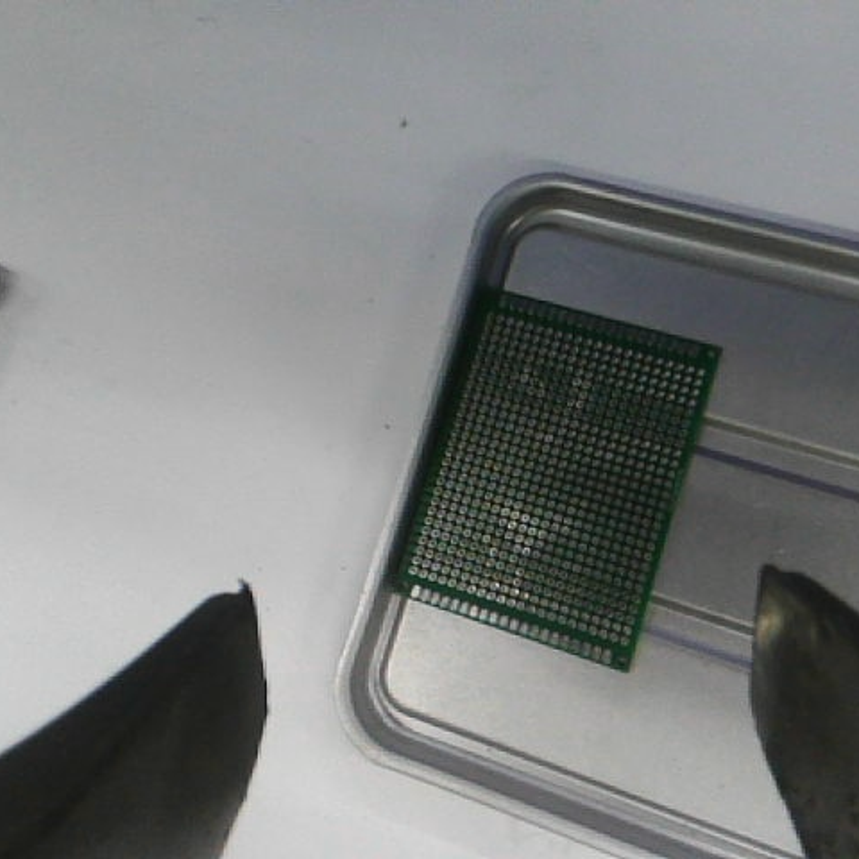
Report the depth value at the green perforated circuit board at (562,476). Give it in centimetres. That's 21.7 cm.
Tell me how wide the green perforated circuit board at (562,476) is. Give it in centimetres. The green perforated circuit board at (562,476): about 6.3 cm.
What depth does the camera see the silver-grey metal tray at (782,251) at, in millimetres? Roughly 214 mm.
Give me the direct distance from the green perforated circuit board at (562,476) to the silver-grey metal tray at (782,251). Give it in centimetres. It comes to 7.6 cm.
